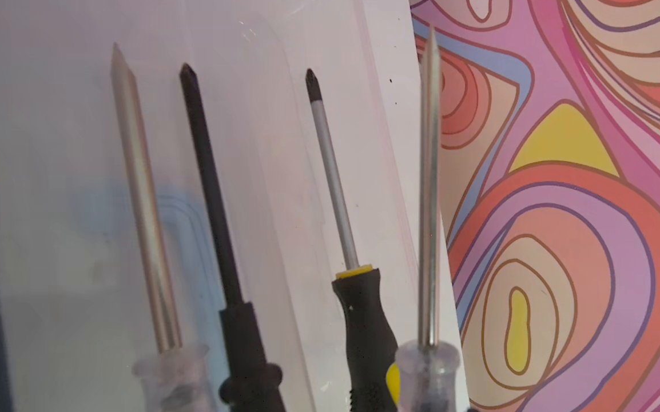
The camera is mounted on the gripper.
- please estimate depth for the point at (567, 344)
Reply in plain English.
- Seen from the camera, the point at (567, 344) lies at a depth of 14.5in.
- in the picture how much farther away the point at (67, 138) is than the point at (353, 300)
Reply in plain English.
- Taking the point at (353, 300) as the reference, the point at (67, 138) is farther away by 2.6in.
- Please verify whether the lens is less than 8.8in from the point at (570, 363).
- no
